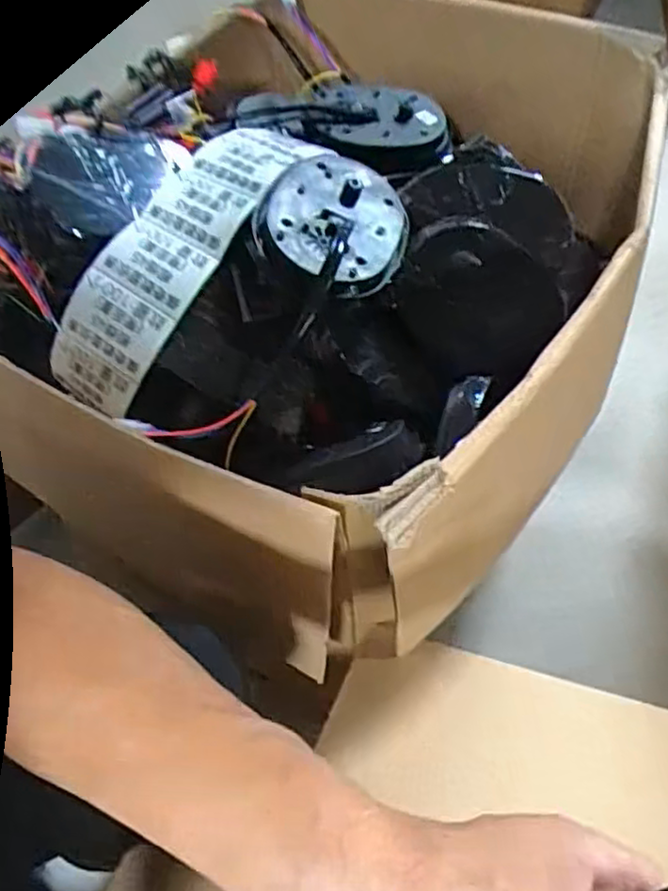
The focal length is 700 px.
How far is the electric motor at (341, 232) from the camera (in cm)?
58.2
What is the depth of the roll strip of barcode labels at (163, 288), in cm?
60.3
